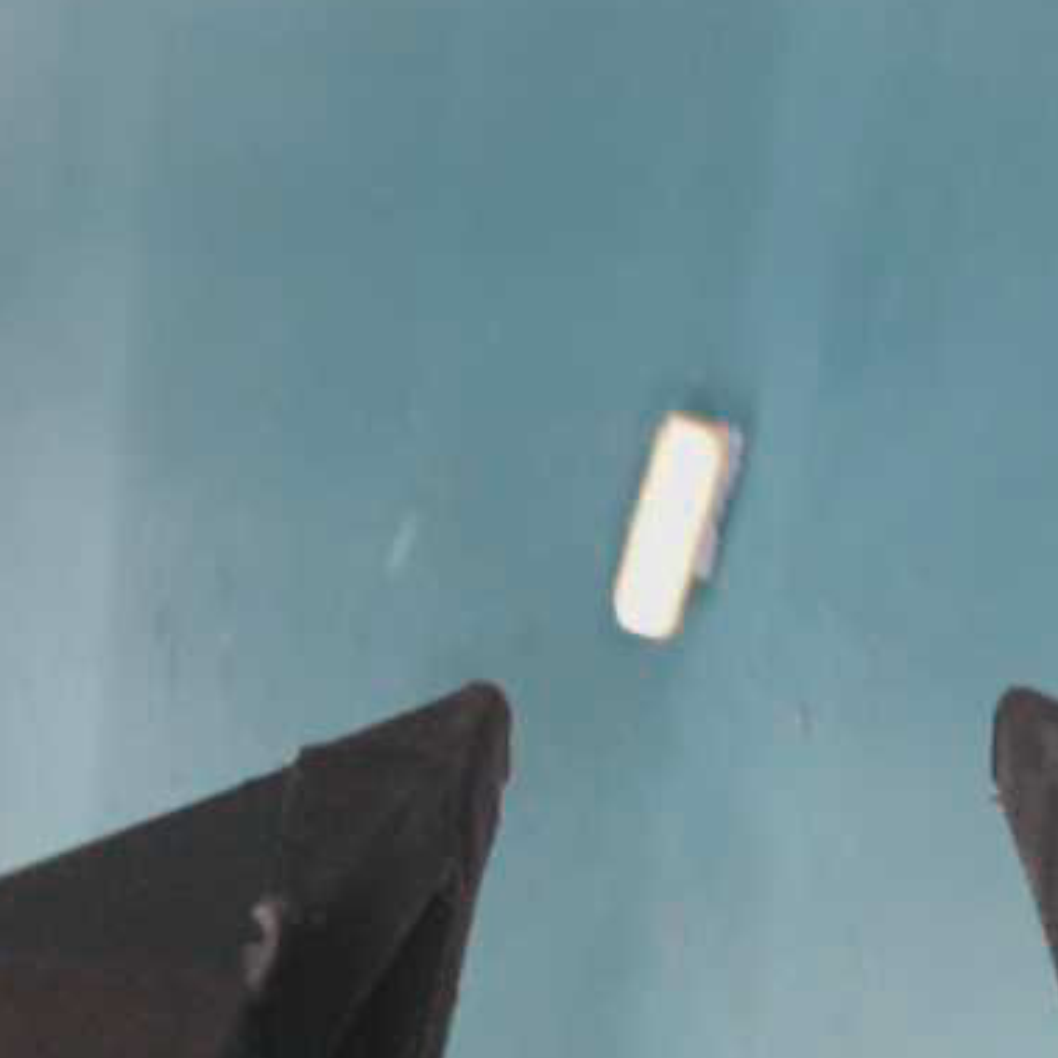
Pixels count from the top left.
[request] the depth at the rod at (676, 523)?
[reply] 8.2 in
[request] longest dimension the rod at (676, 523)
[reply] 1.0 in
